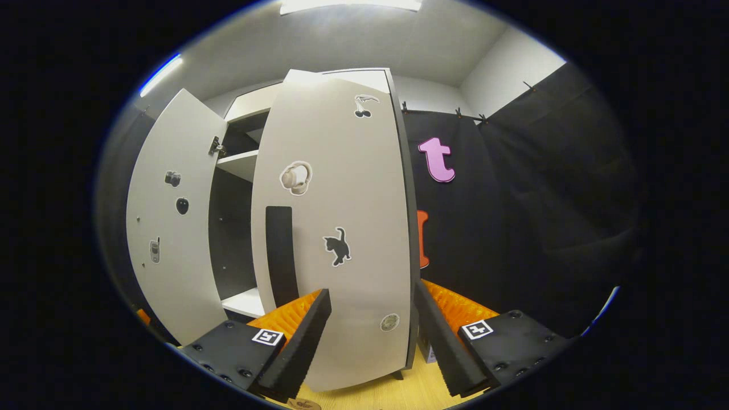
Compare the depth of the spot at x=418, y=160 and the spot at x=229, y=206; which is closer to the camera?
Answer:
Closer: the spot at x=229, y=206
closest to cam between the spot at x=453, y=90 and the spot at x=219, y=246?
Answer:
the spot at x=219, y=246
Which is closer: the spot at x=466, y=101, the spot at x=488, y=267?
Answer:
Going with the spot at x=488, y=267.
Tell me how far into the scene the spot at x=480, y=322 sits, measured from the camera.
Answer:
Roughly 6.5 centimetres.
